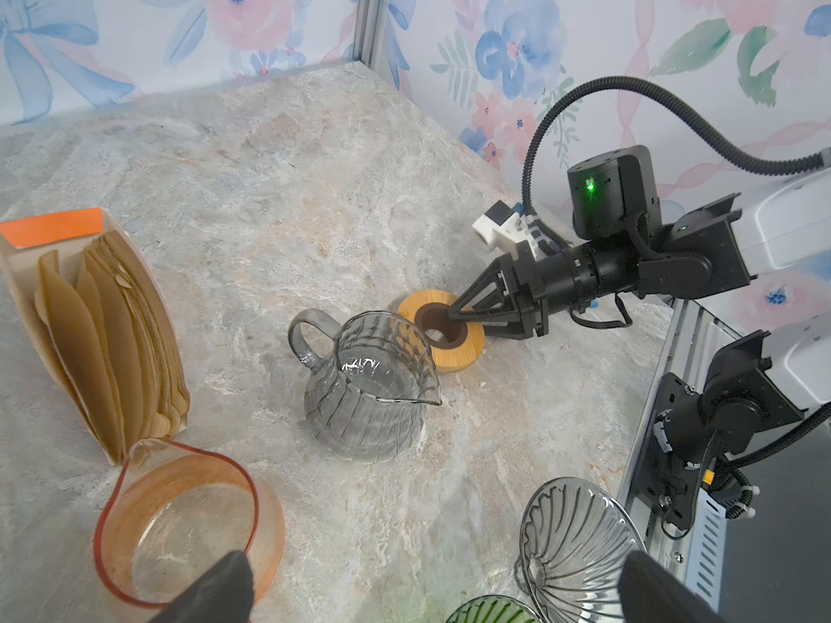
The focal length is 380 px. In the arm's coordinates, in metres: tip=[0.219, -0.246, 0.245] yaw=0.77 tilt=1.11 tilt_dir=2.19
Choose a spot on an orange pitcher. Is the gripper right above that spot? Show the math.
Orange pitcher: pixel (186, 520)
Spot straight below the gripper: (337, 619)
Offset right in the picture ≈ -0.117 m
Offset up in the picture ≈ 0.056 m
Picture right, in the arm's axes = (cos(yaw), sin(yaw)) = (cos(0.77), sin(0.77)) = (0.718, 0.696)
Picture up, in the arm's axes = (-sin(yaw), cos(yaw)) = (-0.696, 0.718)
Move = offset right × picture right + offset up × picture up = -0.117 × (0.718, 0.696) + 0.056 × (-0.696, 0.718) = (-0.123, -0.041) m
Goal = tip + move = (0.219, -0.246) + (-0.123, -0.041) = (0.096, -0.287) m
Distance to move = √((-0.123)² + (-0.041)²) = 0.130 m
Lined up (within 0.02 m)? 0.130 ≥ 0.02, so no
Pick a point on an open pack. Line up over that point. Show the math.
Open pack: pixel (97, 331)
Spot straight below the gripper: (337, 619)
Offset right in the picture ≈ -0.180 m
Offset up in the picture ≈ 0.139 m
Picture right, in the arm's axes = (cos(yaw), sin(yaw)) = (cos(0.77), sin(0.77)) = (0.718, 0.696)
Picture up, in the arm's axes = (-sin(yaw), cos(yaw)) = (-0.696, 0.718)
Move = offset right × picture right + offset up × picture up = -0.180 × (0.718, 0.696) + 0.139 × (-0.696, 0.718) = (-0.226, -0.025) m
Goal = tip + move = (0.219, -0.246) + (-0.226, -0.025) = (-0.007, -0.271) m
Distance to move = √((-0.226)² + (-0.025)²) = 0.227 m
Lined up already (within 0.02 m)? 0.227 ≥ 0.02, so no
